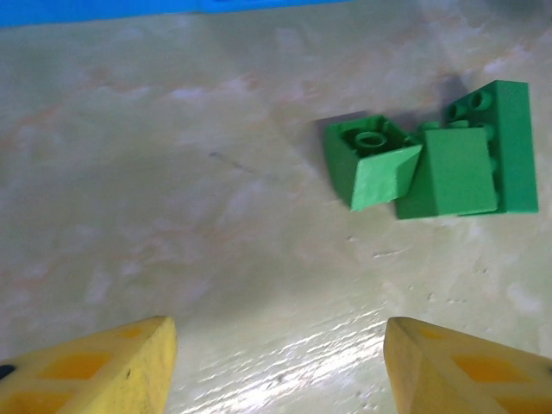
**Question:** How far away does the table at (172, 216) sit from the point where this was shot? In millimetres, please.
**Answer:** Somewhere near 150 millimetres.

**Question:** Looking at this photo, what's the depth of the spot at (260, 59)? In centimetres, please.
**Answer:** The spot at (260, 59) sits about 16.6 centimetres away.

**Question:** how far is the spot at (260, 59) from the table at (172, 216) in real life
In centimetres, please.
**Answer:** About 8.7 centimetres.

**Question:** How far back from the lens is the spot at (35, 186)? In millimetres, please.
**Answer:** About 139 millimetres from the camera.

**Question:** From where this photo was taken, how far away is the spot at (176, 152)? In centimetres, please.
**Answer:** About 15.3 centimetres.

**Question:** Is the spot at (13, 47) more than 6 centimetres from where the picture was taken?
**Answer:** yep

